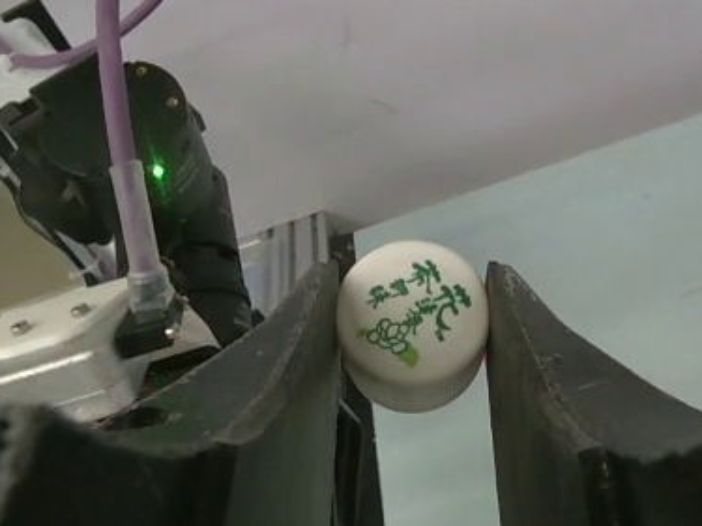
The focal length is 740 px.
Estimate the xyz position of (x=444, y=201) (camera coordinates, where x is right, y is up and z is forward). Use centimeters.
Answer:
(11.5, 7.6, 88.8)

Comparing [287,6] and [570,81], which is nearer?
[287,6]

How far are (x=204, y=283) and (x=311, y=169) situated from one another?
23.19 inches

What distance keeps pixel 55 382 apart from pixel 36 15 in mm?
413

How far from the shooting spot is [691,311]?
0.635m

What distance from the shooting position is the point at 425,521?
1.980ft

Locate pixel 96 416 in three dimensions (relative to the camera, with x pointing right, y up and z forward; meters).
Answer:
(-0.079, -0.047, 0.241)

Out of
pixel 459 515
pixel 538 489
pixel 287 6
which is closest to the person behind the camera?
pixel 538 489

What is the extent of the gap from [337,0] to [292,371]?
73.1 centimetres

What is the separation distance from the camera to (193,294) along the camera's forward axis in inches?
12.88

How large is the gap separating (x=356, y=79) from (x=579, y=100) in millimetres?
272

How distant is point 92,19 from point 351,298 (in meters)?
0.733

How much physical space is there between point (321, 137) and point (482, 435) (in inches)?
16.16

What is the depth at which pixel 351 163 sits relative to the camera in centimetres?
90.4

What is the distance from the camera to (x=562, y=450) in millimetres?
63

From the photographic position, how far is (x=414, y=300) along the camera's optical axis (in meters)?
0.136

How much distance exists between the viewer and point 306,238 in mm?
922

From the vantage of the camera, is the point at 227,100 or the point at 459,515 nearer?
the point at 459,515

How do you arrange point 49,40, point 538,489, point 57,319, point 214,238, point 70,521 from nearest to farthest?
point 70,521 < point 538,489 < point 57,319 < point 214,238 < point 49,40

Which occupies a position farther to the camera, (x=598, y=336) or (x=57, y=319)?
(x=598, y=336)

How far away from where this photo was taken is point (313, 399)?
0.105 meters

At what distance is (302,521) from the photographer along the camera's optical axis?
9.9cm

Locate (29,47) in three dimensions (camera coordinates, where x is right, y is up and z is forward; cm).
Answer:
(-22.3, 15.0, 51.8)
